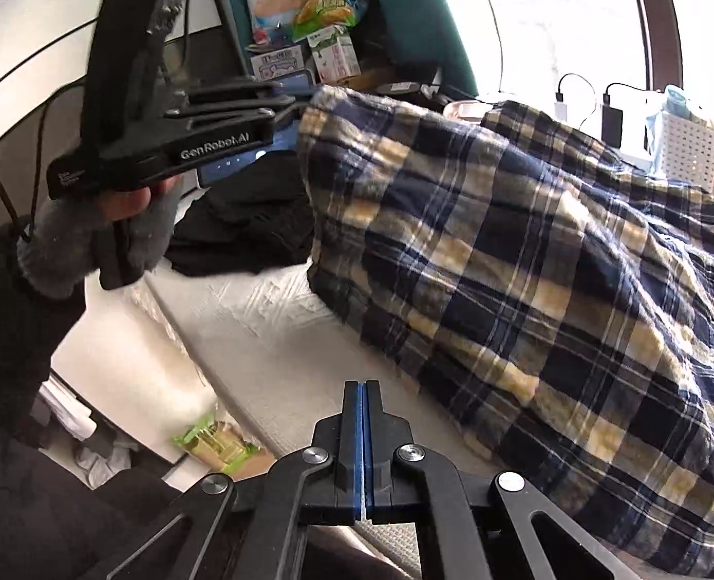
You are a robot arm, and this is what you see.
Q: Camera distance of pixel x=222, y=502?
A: 54 millimeters
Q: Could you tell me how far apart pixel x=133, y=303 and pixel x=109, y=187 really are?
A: 632 millimeters
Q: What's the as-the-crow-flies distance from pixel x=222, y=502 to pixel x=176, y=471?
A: 955 millimeters
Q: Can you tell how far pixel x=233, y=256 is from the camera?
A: 305 millimeters
